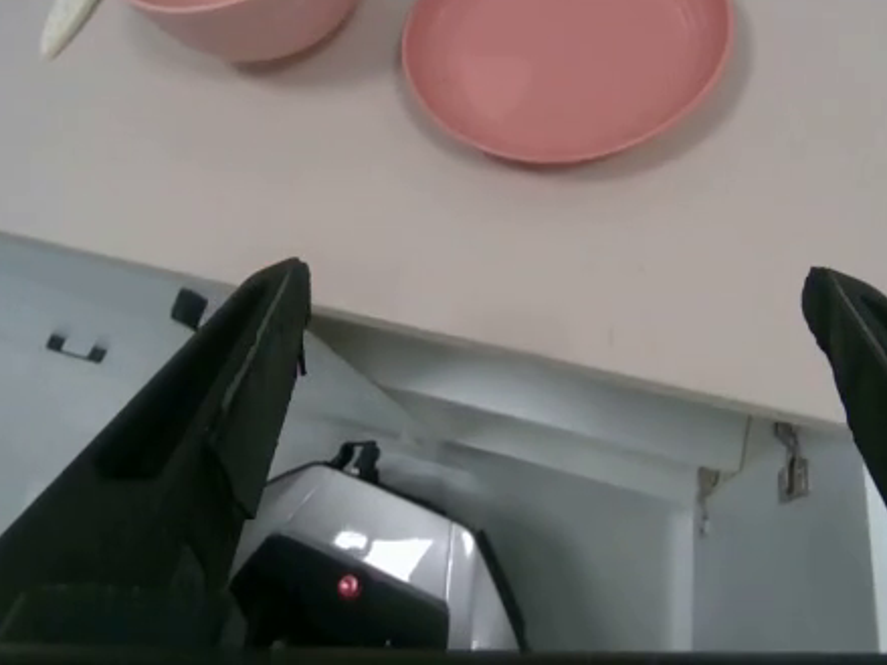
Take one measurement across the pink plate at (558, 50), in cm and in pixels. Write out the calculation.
Actual size ≈ 17.6 cm
Opposite edges: (403, 50), (728, 50)
Apparent size = 728 − 403 = 325 px
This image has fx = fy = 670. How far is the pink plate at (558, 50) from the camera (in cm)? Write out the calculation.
Distance from the camera = focal length × actual size / apparent size = 670 × 17.6 / 325 = 36.3 cm
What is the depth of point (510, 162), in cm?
35.5
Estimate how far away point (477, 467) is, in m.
1.058
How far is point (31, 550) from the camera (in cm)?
6.6
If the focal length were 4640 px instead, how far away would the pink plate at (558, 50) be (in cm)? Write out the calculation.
Distance from the camera = focal length × actual size / apparent size = 4640 × 17.6 / 325 = 251.3 cm
